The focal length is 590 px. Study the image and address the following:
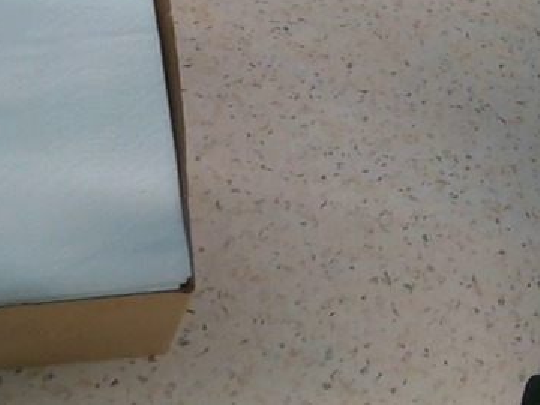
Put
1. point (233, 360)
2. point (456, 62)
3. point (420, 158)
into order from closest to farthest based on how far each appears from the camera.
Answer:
point (233, 360)
point (420, 158)
point (456, 62)

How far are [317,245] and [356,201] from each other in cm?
3.0

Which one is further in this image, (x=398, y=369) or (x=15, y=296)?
(x=398, y=369)

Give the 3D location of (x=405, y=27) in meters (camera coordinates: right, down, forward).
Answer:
(0.074, -0.095, 0.322)

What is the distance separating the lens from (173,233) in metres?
0.159

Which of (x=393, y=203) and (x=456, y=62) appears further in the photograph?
(x=456, y=62)

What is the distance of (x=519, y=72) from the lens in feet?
1.075

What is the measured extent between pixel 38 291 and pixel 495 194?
0.696 ft

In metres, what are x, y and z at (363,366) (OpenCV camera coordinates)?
(0.034, 0.060, 0.217)

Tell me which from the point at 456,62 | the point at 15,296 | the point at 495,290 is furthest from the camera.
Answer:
the point at 456,62

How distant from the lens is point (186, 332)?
0.675 ft

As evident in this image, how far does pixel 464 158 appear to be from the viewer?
284mm

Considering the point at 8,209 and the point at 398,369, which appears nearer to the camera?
the point at 8,209

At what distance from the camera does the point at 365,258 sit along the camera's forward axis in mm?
241

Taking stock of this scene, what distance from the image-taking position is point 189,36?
0.277 meters

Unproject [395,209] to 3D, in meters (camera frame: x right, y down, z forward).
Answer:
(0.054, 0.003, 0.257)

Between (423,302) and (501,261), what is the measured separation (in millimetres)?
46

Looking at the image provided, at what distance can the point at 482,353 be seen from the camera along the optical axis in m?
0.233

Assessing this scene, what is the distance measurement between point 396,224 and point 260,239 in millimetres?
62

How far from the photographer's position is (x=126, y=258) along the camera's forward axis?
15.1 cm

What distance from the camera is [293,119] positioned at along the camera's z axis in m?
0.268

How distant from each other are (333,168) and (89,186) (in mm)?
128

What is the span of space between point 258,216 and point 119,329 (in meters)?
0.085
